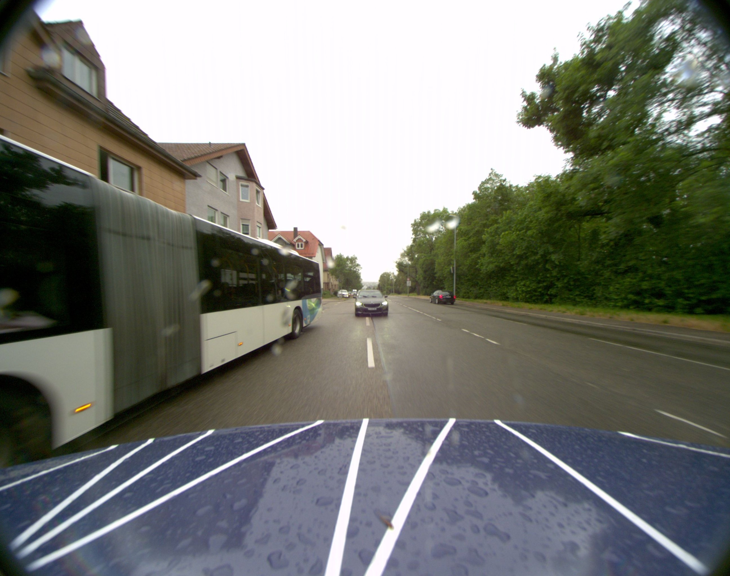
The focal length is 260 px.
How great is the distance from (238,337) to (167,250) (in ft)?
7.11

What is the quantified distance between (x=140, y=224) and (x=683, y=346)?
13.4 meters

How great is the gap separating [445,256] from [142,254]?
35189 millimetres

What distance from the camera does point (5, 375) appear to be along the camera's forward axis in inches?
71.9

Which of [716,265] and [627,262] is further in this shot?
[627,262]

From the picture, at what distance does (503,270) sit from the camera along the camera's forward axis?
25049 millimetres

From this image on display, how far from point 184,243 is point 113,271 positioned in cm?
117

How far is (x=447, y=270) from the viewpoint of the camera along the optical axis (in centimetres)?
3431

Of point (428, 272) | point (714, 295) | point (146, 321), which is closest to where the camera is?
point (146, 321)

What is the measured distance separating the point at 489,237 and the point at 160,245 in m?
24.5

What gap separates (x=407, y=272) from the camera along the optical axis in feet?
255

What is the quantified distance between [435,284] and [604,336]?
40561 millimetres

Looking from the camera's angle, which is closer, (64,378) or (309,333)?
(64,378)

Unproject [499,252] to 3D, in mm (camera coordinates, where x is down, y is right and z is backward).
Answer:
(-3554, 12412, -23854)

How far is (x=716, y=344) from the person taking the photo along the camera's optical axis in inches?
298

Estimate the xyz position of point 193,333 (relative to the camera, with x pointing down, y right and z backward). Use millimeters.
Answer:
(620, -2534, -3763)

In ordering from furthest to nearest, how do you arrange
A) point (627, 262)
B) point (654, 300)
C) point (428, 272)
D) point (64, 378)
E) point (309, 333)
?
point (428, 272) > point (627, 262) > point (654, 300) > point (309, 333) > point (64, 378)

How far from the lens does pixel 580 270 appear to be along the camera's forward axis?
1727 centimetres

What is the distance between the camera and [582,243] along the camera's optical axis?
17.8 m

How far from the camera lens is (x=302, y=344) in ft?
26.0

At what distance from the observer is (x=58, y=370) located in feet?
7.07

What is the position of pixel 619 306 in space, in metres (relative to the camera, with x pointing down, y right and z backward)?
(0.87, 14.00, -14.20)

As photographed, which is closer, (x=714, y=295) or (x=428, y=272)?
(x=714, y=295)
